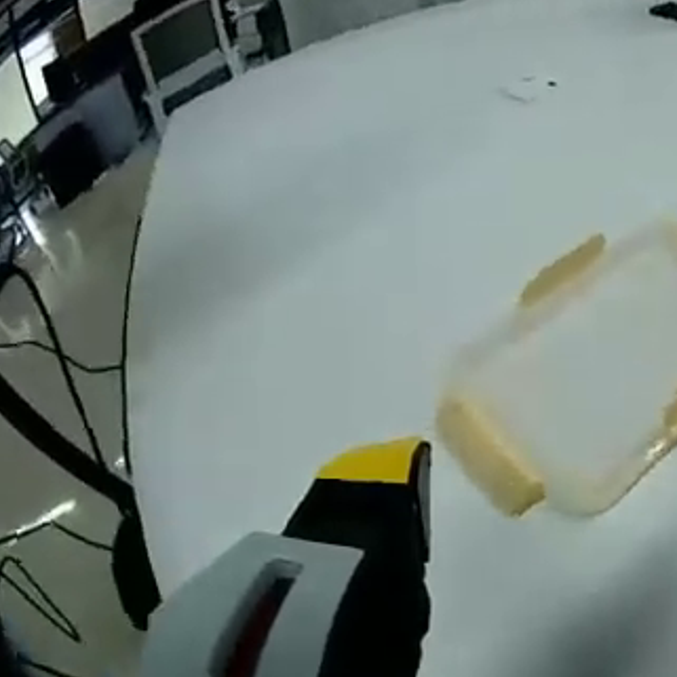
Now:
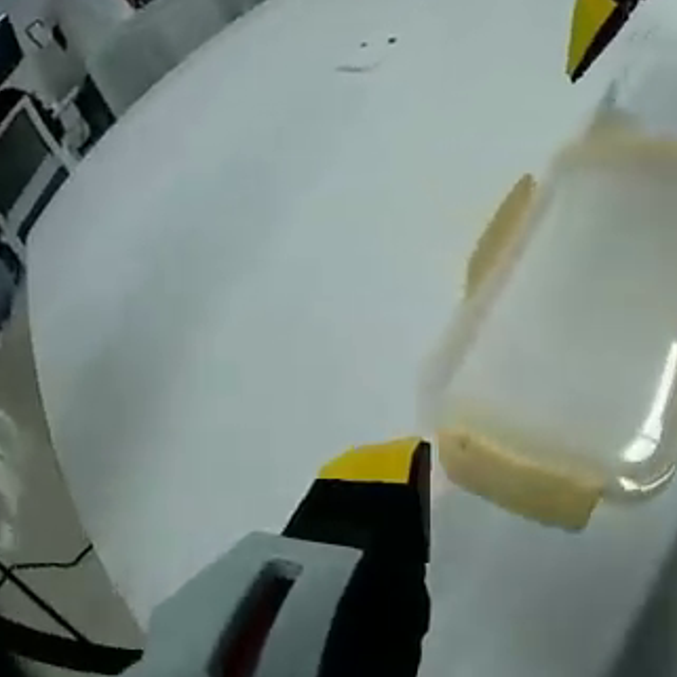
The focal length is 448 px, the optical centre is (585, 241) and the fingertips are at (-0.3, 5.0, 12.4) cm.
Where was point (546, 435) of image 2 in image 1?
[529, 433]
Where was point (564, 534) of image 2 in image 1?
[504, 516]
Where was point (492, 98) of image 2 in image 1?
[613, 163]
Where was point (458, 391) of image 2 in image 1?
[480, 377]
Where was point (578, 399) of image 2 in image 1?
[566, 418]
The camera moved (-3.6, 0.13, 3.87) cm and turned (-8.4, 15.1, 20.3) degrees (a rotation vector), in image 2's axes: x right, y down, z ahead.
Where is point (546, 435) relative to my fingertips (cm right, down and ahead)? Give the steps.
Match in image 1: (529, 433)
Lens distortion: large, but it mostly cancels out here
Without the rotation = (529, 433) rotated by (8.4, -15.1, -20.3) degrees = (472, 395)
Disparity in x = 472 - 546 = -74 px
Pixels from centre = 472 - 585 = -113 px
Depth = (focal length * move right - pixels from centre * move ahead) / disparity = (448 * (-3.6) - (-113) * 3.87) / (-74) = (-1612.8 - (-437.31)) / (-74) = -1175.49 / (-74) = 15.9 cm
Right of the camera: about -1.5 cm
Down from the camera: about 7.3 cm
From the fingertips = (right, down, depth) - fingertips = (-1.5, 7.3, 15.9) - (-0.3, 5.0, 12.4) = (-1.2, 2.3, 3.5) cm
If I closed now, would that point be between the fingertips? no
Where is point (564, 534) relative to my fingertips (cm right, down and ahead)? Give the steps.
Match in image 1: (504, 516)
Lens distortion: too large to triangulate
Estimated depth: about 13.9 cm
Right of the camera: about -0.8 cm
Down from the camera: about 10.8 cm
From the fingertips = (right, down, depth) - fingertips = (-0.8, 10.8, 13.9) - (-0.3, 5.0, 12.4) = (-0.5, 5.8, 1.5) cm
If I closed now, would that point be between the fingertips? no
